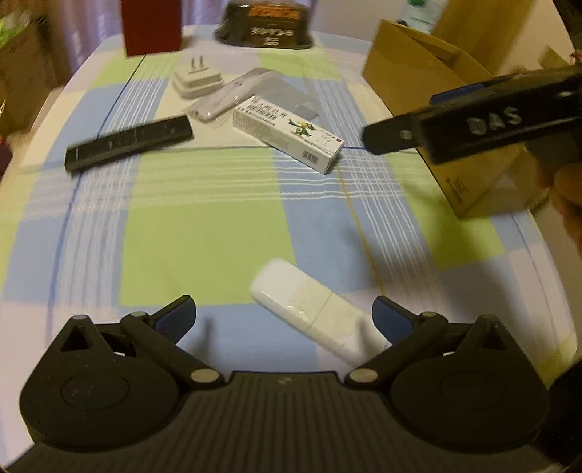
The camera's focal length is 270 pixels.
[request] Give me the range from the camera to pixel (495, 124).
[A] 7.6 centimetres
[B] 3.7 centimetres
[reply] A
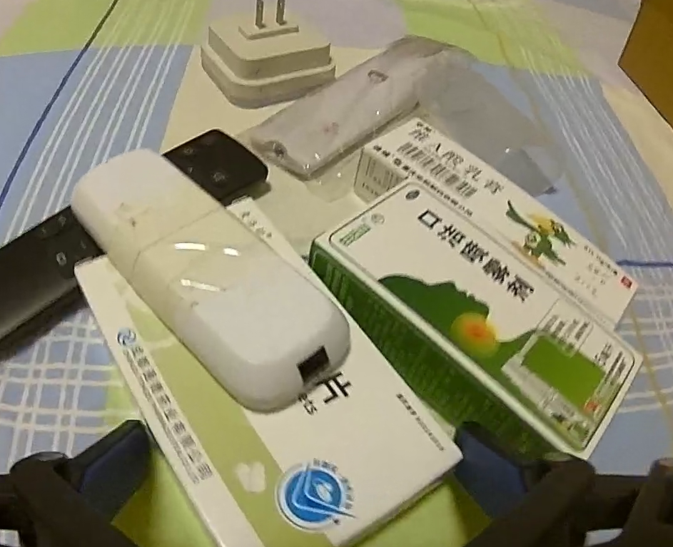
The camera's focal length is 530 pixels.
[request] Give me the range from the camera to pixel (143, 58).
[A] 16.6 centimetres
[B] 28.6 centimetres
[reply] B
